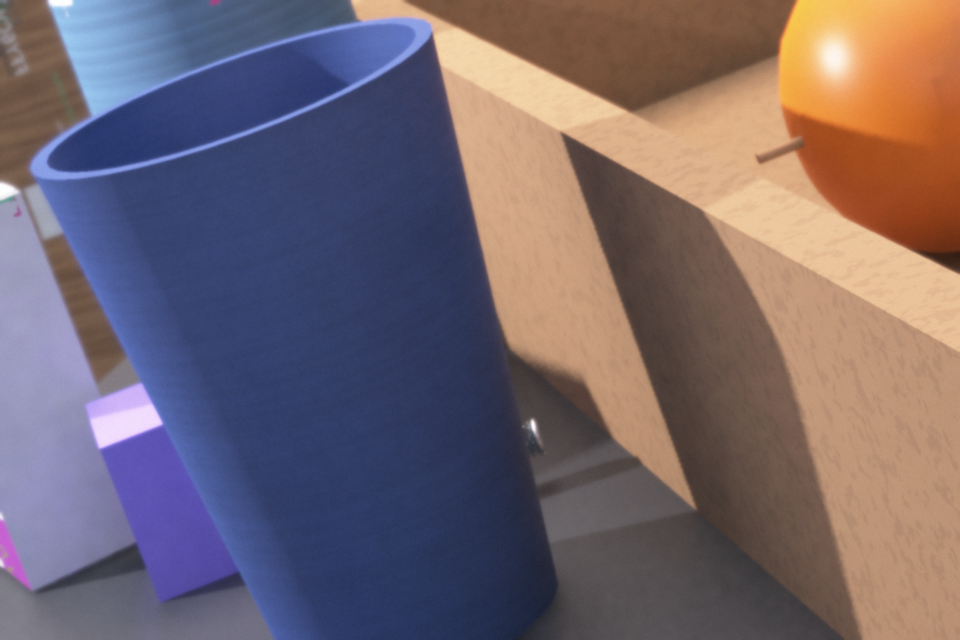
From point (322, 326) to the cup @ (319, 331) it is 0.1 centimetres.
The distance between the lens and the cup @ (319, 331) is 48.9 centimetres.
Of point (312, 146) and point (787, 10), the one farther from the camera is point (787, 10).
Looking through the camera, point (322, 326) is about 48.9 centimetres away.
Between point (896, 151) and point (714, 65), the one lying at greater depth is point (714, 65).
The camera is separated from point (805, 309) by 42.2 centimetres.
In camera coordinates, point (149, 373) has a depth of 50.6 centimetres.
